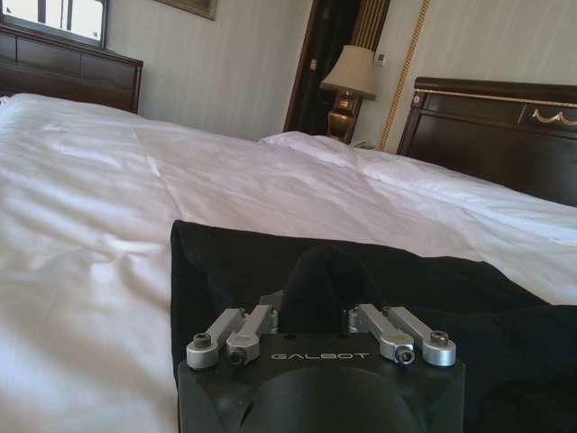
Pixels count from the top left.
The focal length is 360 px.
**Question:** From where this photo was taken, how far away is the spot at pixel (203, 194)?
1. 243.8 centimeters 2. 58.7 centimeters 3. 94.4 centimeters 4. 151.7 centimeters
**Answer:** 2

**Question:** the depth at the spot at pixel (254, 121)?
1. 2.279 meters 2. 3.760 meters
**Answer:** 2

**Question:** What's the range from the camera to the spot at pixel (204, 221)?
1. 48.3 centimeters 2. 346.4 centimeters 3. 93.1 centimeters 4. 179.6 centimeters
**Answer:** 1

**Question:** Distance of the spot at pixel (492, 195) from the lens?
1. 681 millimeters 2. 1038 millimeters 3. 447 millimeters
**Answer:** 2

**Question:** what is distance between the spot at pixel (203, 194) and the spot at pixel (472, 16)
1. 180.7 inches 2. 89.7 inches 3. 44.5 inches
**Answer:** 2

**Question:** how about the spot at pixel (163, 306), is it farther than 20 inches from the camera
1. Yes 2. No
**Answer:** 2

